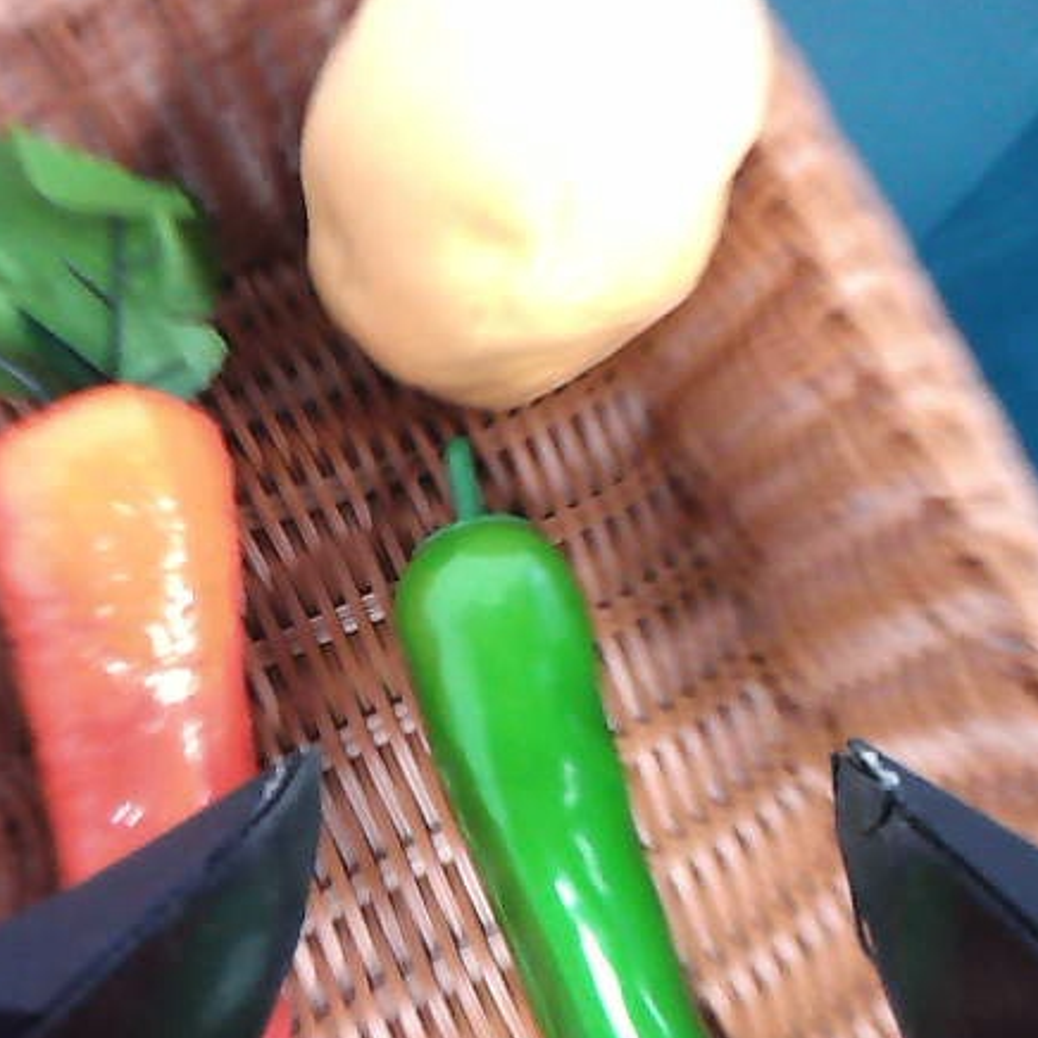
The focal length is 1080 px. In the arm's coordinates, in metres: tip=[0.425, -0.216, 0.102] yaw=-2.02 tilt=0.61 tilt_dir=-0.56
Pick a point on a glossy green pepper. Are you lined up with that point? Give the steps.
Glossy green pepper: pixel (532, 801)
Where the gripper would land, going straight down: (561, 795)
Error right in the picture ≈ -0.004 m
Error up in the picture ≈ 0.000 m
Picture right, in the arm's axes = (cos(yaw), sin(yaw)) = (cos(-2.02), sin(-2.02)) = (-0.434, -0.901)
Picture up, in the arm's axes = (-sin(yaw), cos(yaw)) = (0.901, -0.434)
Move = error right * picture right + error up * picture up = -0.004 * (-0.434, -0.901) + 0.000 * (0.901, -0.434) = (0.002, 0.004) m
Goal = tip + move = (0.425, -0.216) + (0.002, 0.004) = (0.427, -0.212) m
Distance to move = sqrt(0.002^2 + 0.004^2) = 0.004 m
Lined up (within 0.02 m)? 0.004 < 0.02, so yes
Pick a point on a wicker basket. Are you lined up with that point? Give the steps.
Wicker basket: pixel (851, 515)
Where the gripper would land, going straight down: (561, 795)
Error right in the picture ≈ 0.051 m
Error up in the picture ≈ 0.048 m
Picture right, in the arm's axes = (cos(yaw), sin(yaw)) = (cos(-2.02), sin(-2.02)) = (-0.434, -0.901)
Picture up, in the arm's axes = (-sin(yaw), cos(yaw)) = (0.901, -0.434)
Move = error right * picture right + error up * picture up = 0.051 * (-0.434, -0.901) + 0.048 * (0.901, -0.434) = (0.021, -0.067) m
Goal = tip + move = (0.425, -0.216) + (0.021, -0.067) = (0.446, -0.283) m
Distance to move = sqrt(0.021^2 + (-0.067)^2) = 0.070 m
Lined up (within 0.02 m)? 0.070 >= 0.02, so no
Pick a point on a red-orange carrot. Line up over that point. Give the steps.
Red-orange carrot: pixel (115, 586)
Where the gripper would land, going straight down: (561, 795)
Error right in the picture ≈ -0.071 m
Error up in the picture ≈ 0.034 m
Picture right, in the arm's axes = (cos(yaw), sin(yaw)) = (cos(-2.02), sin(-2.02)) = (-0.434, -0.901)
Picture up, in the arm's axes = (-sin(yaw), cos(yaw)) = (0.901, -0.434)
Move = error right * picture right + error up * picture up = -0.071 * (-0.434, -0.901) + 0.034 * (0.901, -0.434) = (0.061, 0.049) m
Goal = tip + move = (0.425, -0.216) + (0.061, 0.049) = (0.486, -0.167) m
Distance to move = sqrt(0.061^2 + 0.049^2) = 0.078 m
Lined up before the move (within 0.02 m)? 0.078 >= 0.02, so no
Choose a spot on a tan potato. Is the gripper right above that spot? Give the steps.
Tan potato: pixel (515, 170)
Where the gripper would land, going straight down: (561, 795)
Error right in the picture ≈ -0.009 m
Error up in the picture ≈ 0.087 m
Picture right, in the arm's axes = (cos(yaw), sin(yaw)) = (cos(-2.02), sin(-2.02)) = (-0.434, -0.901)
Picture up, in the arm's axes = (-sin(yaw), cos(yaw)) = (0.901, -0.434)
Move = error right * picture right + error up * picture up = -0.009 * (-0.434, -0.901) + 0.087 * (0.901, -0.434) = (0.082, -0.030) m
Goal = tip + move = (0.425, -0.216) + (0.082, -0.030) = (0.507, -0.246) m
Distance to move = sqrt(0.082^2 + (-0.030)^2) = 0.087 m
Lined up (within 0.02 m)? 0.087 >= 0.02, so no
